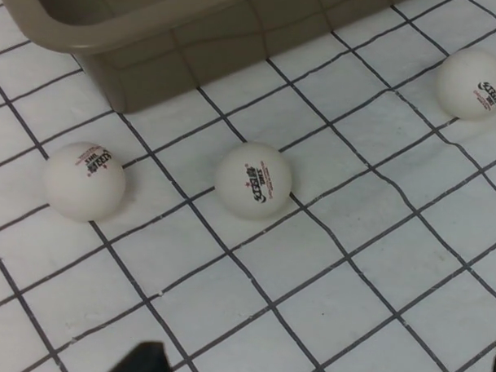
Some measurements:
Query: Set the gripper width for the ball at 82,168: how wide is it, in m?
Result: 0.04m
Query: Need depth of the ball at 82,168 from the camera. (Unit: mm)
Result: 362mm
